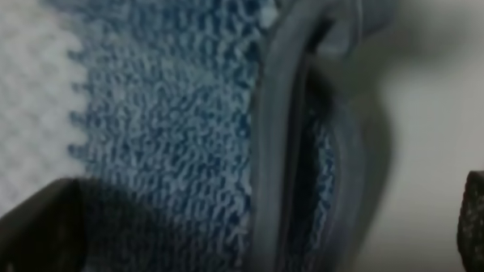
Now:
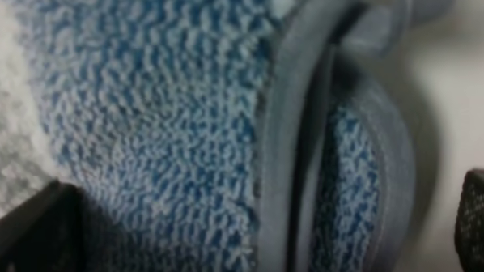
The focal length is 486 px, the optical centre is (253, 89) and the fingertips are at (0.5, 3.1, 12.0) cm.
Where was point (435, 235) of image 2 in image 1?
[378, 240]
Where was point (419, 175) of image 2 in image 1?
[367, 180]
